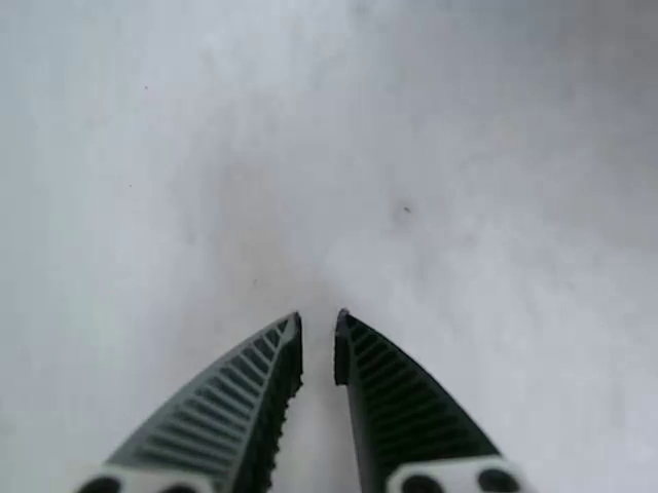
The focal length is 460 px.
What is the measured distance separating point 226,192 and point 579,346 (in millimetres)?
118

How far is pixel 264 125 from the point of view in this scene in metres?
0.159

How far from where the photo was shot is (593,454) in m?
0.110

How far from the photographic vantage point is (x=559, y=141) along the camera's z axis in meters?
0.118

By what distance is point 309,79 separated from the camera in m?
0.152

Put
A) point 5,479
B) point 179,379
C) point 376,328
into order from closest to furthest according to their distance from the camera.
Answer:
point 376,328, point 179,379, point 5,479

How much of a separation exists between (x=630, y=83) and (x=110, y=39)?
19.2 centimetres

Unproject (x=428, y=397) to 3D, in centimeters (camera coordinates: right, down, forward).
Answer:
(2.0, 3.1, 9.5)

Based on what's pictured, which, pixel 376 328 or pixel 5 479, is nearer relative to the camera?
pixel 376 328

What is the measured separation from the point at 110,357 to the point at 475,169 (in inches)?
6.03

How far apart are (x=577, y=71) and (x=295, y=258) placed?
93 mm

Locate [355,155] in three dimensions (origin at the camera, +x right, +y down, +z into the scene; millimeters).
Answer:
(8, -29, 143)

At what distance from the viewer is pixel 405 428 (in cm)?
8.8

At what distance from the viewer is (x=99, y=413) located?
185 millimetres

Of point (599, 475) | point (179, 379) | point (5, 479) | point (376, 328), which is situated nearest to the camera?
point (599, 475)

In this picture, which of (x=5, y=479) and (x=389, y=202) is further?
(x=5, y=479)

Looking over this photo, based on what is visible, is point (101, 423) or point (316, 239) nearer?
point (316, 239)

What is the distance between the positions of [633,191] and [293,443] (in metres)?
0.117

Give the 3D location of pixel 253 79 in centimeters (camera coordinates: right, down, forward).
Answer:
(-2.6, -5.9, 16.2)

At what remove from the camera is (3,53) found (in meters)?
0.233

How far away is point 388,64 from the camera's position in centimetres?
14.0

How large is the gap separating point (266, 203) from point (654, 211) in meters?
0.108

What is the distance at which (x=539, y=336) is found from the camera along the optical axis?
11.7cm
